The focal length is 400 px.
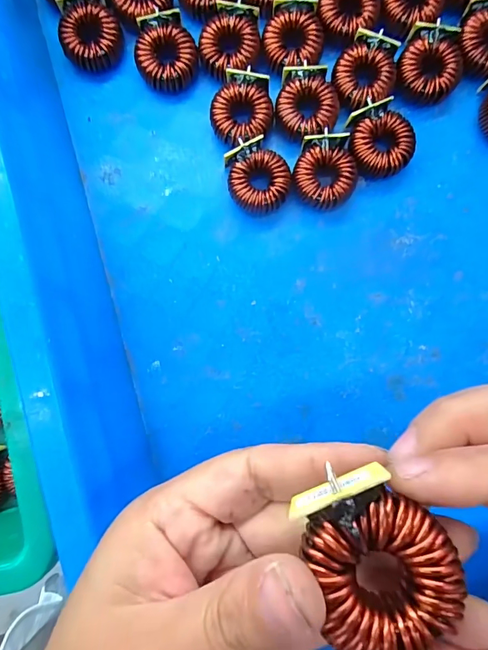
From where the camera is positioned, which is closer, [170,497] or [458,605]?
[458,605]

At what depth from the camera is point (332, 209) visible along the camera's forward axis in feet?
0.812

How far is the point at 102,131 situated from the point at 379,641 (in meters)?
0.279

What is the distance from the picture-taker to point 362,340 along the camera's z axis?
0.801 ft

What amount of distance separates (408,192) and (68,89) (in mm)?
221

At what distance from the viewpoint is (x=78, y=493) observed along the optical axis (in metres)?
0.155

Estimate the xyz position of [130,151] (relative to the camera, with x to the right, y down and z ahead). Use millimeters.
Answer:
(-71, -109, 253)

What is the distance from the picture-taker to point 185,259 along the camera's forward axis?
24.9 cm

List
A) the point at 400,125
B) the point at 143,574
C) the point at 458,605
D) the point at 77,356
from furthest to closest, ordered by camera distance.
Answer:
the point at 400,125, the point at 77,356, the point at 143,574, the point at 458,605

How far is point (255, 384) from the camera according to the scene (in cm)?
24.5

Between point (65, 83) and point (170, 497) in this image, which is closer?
point (170, 497)

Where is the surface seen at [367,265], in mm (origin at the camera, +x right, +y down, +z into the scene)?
(75, -37, 247)

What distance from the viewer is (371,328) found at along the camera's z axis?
24.5 cm

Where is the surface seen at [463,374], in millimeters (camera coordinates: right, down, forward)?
(131, 29, 240)

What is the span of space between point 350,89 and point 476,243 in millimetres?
118

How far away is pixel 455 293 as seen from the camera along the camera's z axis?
24.4 cm

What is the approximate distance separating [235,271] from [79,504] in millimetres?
150

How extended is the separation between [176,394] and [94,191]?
0.441 feet

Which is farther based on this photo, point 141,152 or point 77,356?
point 141,152

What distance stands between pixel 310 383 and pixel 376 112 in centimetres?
16.3

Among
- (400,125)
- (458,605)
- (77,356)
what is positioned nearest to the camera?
(458,605)

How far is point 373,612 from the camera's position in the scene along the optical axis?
92 millimetres

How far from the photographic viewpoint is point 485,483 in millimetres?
93
